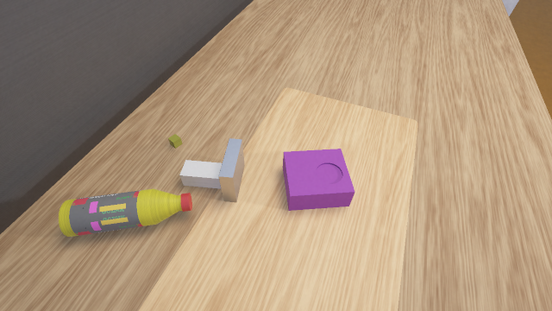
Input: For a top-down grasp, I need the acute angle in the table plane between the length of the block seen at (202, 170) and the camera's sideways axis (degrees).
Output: 5
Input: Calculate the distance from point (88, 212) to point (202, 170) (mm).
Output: 185
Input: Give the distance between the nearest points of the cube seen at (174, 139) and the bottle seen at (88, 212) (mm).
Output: 129
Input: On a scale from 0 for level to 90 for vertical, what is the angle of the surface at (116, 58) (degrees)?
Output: 90
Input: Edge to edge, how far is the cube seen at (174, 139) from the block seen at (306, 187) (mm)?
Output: 221
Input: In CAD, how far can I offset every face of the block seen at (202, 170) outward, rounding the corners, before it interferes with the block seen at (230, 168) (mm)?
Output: 11
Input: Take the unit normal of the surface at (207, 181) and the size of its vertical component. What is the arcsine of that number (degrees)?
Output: 2
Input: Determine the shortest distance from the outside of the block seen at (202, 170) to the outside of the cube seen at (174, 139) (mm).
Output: 70
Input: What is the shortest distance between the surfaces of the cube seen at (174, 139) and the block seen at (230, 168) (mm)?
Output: 126
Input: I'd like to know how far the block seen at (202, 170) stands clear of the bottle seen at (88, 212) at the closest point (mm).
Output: 36
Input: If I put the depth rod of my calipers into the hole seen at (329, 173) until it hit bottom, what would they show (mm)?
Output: 4
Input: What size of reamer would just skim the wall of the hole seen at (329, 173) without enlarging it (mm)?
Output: 47
